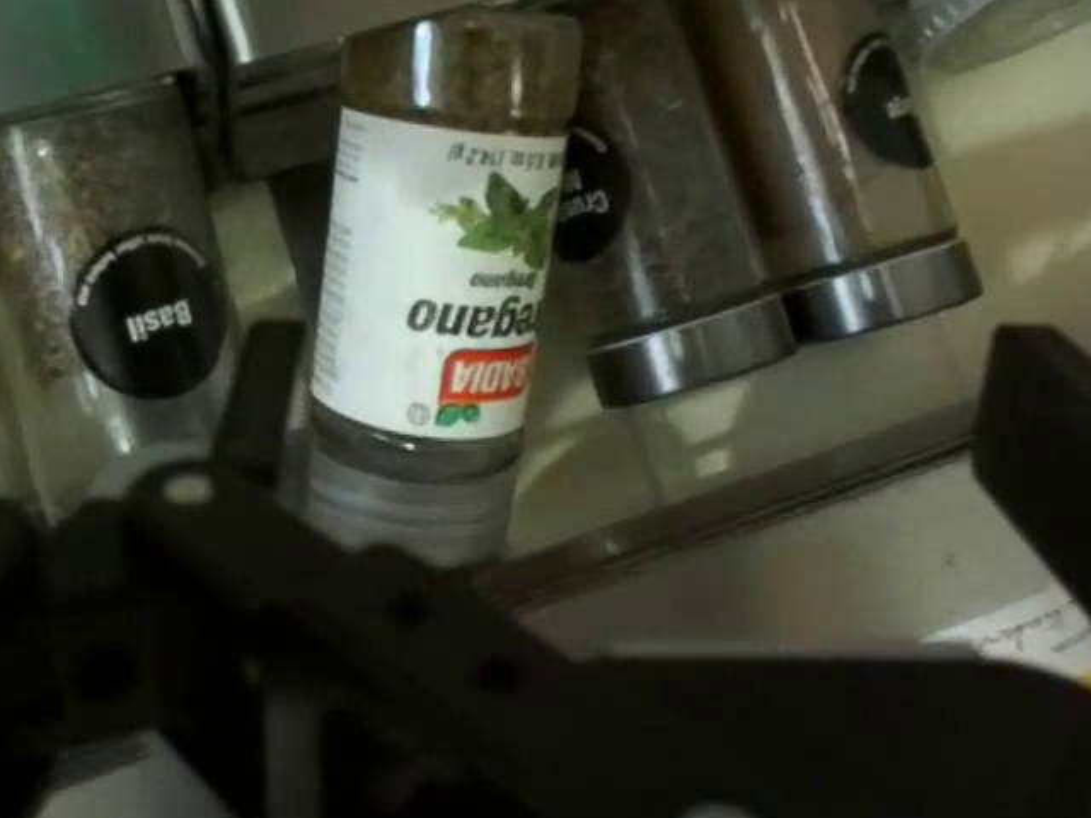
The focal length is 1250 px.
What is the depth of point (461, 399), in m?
0.228
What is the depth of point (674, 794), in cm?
7.1
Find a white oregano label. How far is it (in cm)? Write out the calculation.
Position in the image: (444, 193)
Endpoints: (414, 436), (453, 130)
Apparent size = √((453 - 414)² + (436 - 130)²) = 308 px
True size ≈ 5.6 cm
Distance = focal length × true size / apparent size = 1250 × 5.6 / 308 = 22.7 cm
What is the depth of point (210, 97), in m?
0.232
